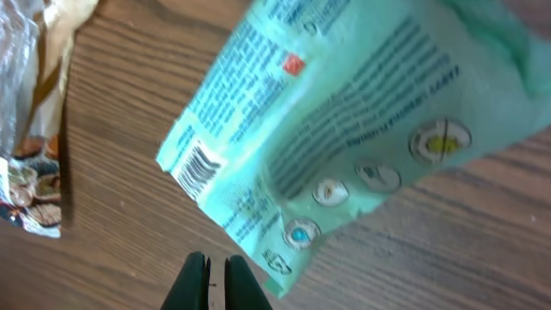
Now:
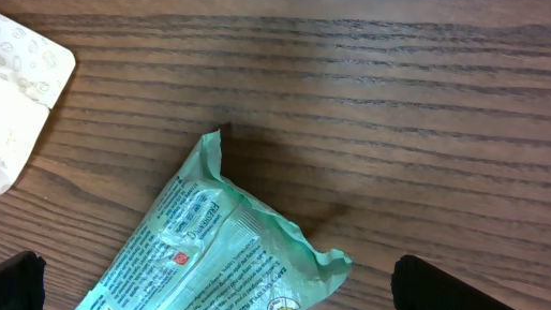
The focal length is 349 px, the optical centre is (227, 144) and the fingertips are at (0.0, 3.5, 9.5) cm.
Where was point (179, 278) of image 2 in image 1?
[289, 95]
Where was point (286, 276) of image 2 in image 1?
[458, 81]
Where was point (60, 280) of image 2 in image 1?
[150, 125]
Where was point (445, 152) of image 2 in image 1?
out of view
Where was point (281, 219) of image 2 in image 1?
out of view
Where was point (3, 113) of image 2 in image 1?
out of view
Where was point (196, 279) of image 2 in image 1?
[312, 94]
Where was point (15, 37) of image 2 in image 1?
out of view
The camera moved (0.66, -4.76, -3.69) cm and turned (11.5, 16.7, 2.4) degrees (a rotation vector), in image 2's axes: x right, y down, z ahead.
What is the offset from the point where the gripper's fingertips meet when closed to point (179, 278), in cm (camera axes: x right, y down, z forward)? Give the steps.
Match in image 1: (289, 95)
Lens distortion: small
Without the rotation = (289, 95) rotated by (-11.5, -16.7, -2.4) degrees = (185, 166)
Shift in y = 166 - 278 = -112 px
Pixels from centre = 166 - 144 = 22 px
Depth = (focal length * move down - pixels from centre * move ahead) / shift = (349 * (-4.76) - 22 * (-3.69)) / (-112) = (-1661.24 - (-81.18)) / (-112) = -1580.06 / (-112) = 14.1 cm
Right of the camera = (x - centre x) * depth / focal length = (179 - 227) * 14.1 / 349 = -1.9 cm
Down from the camera = (y - centre y) * depth / focal length = (278 - 144) * 14.1 / 349 = 5.4 cm
Offset = (right, down, depth) - fingertips = (-1.9, 5.4, 14.1) - (0.0, 3.5, 9.5) = (-1.9, 1.9, 4.6) cm
Between the fingers? no
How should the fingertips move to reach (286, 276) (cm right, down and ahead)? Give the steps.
Match in image 1: (458, 81)
Lens distortion: small
Without the rotation = (458, 81) rotated by (-11.5, -16.7, -2.4) degrees = (329, 149)
Shift in y = 149 - 276 = -127 px
Pixels from centre = 149 - 144 = 5 px
Depth = (focal length * move down - pixels from centre * move ahead) / shift = (349 * (-4.76) - 5 * (-3.69)) / (-127) = (-1661.24 - (-18.45)) / (-127) = -1642.79 / (-127) = 12.9 cm
Right of the camera = (x - centre x) * depth / focal length = (286 - 227) * 12.9 / 349 = 2.2 cm
Down from the camera = (y - centre y) * depth / focal length = (276 - 144) * 12.9 / 349 = 4.9 cm
Offset = (right, down, depth) - fingertips = (2.2, 4.9, 12.9) - (0.0, 3.5, 9.5) = (2.2, 1.4, 3.4) cm
Between the fingers? no
